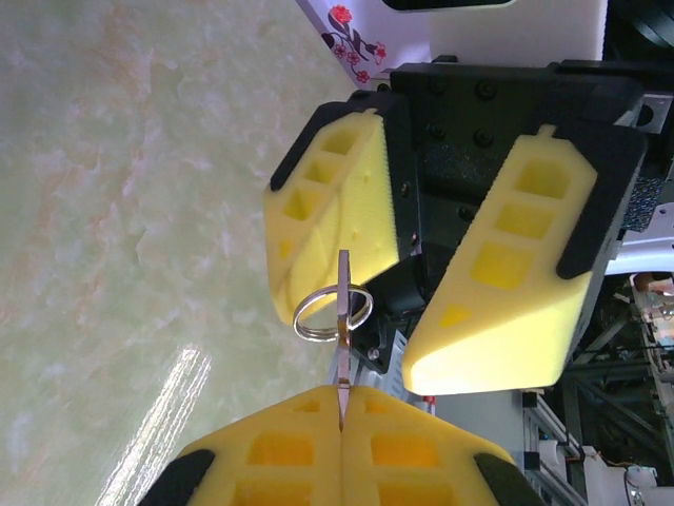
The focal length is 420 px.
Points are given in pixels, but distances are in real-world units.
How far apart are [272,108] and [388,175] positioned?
357mm

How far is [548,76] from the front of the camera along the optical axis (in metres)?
0.11

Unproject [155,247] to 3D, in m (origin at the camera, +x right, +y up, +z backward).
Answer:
(-0.135, 0.004, -0.306)

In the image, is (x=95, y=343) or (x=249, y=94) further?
(x=249, y=94)

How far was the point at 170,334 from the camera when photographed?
298 millimetres

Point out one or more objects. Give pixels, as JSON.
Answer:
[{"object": "key", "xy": [342, 370]}]

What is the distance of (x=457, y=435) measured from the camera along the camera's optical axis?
68 millimetres

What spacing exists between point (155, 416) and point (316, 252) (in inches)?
8.92

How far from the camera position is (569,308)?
0.260 ft

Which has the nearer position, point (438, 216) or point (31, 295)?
point (438, 216)

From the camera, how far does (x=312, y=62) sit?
0.54 m

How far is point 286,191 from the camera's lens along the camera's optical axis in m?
0.12

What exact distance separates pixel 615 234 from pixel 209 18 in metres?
0.44

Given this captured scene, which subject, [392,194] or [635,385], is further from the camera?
[635,385]

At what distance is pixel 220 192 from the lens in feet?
1.21

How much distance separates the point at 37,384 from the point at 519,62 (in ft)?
0.93

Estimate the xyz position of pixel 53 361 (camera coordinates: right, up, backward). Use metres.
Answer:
(-0.166, -0.063, -0.239)

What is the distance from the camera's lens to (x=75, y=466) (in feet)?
0.77
